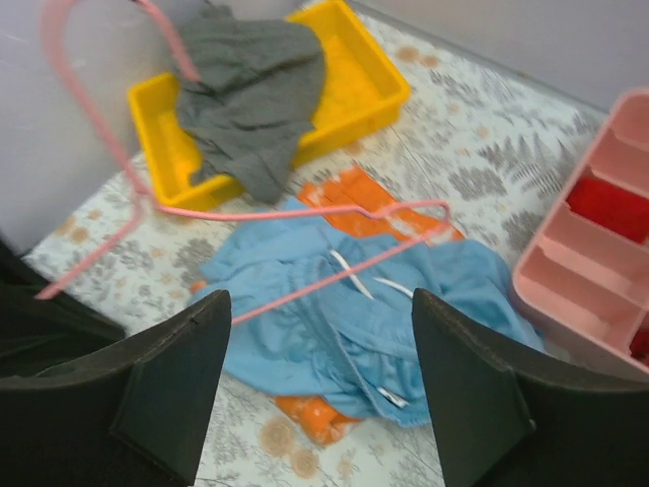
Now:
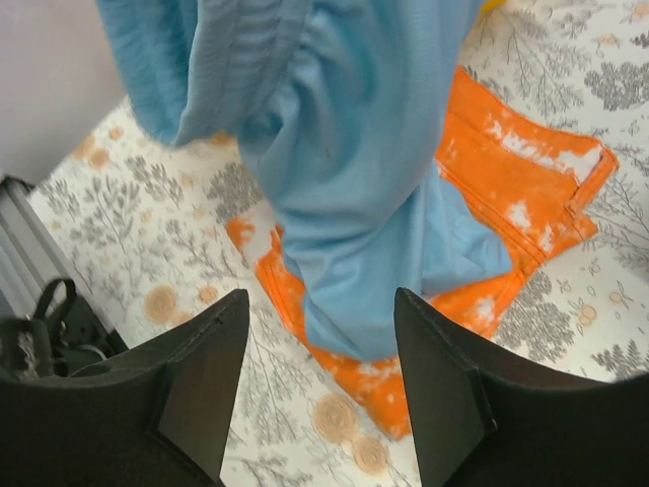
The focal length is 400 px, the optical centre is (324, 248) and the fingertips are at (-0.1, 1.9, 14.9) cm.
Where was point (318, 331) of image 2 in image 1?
[262, 367]
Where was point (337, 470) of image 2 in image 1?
[279, 478]
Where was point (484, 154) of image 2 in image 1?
[378, 233]
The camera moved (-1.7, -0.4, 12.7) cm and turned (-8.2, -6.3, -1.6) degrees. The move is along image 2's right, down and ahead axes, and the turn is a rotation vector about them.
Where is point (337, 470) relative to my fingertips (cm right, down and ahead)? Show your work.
Match in image 1: (279, 478)
Lens distortion: small
Without the rotation = (279, 478) rotated by (8.2, 6.3, 1.6) degrees = (320, 405)
Parallax in y = 405 − 470 = -65 px
Pixels from centre = 405 − 248 = 157 px
Depth = (focal length × move down − pixels from centre × move ahead) ÷ parallax = (400 × (-0.4) − 157 × 12.7) ÷ (-65) = (-160 − 1993.9) ÷ (-65) = -2153.9 ÷ (-65) = 33.1 cm
Right of the camera ≈ 1.0 cm
Down from the camera ≈ 18.6 cm
Offset = (right, down, depth) − fingertips = (1.0, 18.6, 33.1) − (-0.1, 1.9, 14.9) = (1.1, 16.7, 18.2) cm
Is that point where the fingertips would close? no
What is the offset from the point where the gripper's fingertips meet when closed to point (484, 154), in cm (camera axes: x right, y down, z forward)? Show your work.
Match in image 1: (378, 233)
Lens distortion: small
Without the rotation = (378, 233) rotated by (8.2, 6.3, 1.6) degrees = (426, 176)
Parallax in x = 426 − 484 = -58 px
Pixels from centre = 426 − 324 = 102 px
Depth = (focal length × move right − pixels from centre × move ahead) ÷ parallax = (400 × (-1.7) − 102 × 12.7) ÷ (-58) = (-680 − 1295.4) ÷ (-58) = -1975.4 ÷ (-58) = 34.1 cm
Right of the camera = (x − centre x) × depth ÷ focal length = (484 − 324) × 34.1 ÷ 400 = 13.6 cm
Down from the camera = (y − centre y) × depth ÷ focal length = (154 − 248) × 34.1 ÷ 400 = -8.0 cm
Offset = (right, down, depth) − fingertips = (13.6, -8.0, 34.1) − (-0.1, 1.9, 14.9) = (13.7, -9.9, 19.2) cm
Is that point where the fingertips would close? no
